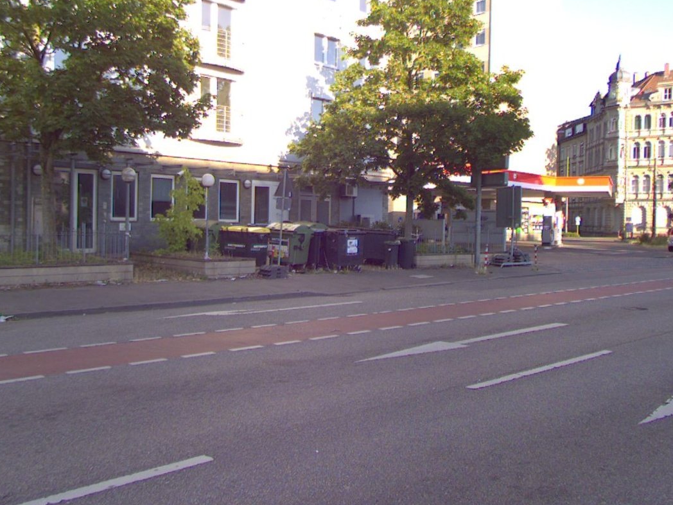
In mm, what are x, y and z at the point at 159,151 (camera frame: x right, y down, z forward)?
(-6311, -3435, 22160)

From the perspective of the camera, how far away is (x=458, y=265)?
24.0 meters

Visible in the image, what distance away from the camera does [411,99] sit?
2045 centimetres

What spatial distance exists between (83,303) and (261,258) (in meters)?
7.39

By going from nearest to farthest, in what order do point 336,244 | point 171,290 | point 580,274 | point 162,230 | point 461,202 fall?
point 171,290
point 162,230
point 336,244
point 580,274
point 461,202

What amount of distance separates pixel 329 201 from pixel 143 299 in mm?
16770

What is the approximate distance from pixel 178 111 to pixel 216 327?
7.28 m

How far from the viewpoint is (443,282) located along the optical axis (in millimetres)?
19146

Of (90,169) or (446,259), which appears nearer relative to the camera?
(90,169)

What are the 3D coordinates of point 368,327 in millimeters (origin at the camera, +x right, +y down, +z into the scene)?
(467, 1082, 9779)

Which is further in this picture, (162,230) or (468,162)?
(468,162)

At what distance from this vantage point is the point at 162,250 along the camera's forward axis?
18700 millimetres

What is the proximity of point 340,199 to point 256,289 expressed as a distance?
588 inches

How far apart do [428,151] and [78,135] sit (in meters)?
12.6

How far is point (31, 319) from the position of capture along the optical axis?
10.4 m

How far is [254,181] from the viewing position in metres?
25.6

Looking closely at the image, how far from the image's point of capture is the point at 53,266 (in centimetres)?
1401

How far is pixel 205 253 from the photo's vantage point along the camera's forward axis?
17116 mm

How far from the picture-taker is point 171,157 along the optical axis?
22.6 metres

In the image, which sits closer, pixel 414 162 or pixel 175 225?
pixel 175 225

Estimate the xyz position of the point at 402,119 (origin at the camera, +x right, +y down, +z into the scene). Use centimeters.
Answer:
(213, -416, 2081)

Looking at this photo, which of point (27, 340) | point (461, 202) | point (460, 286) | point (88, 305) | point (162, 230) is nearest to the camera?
point (27, 340)

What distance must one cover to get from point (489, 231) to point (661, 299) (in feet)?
44.8
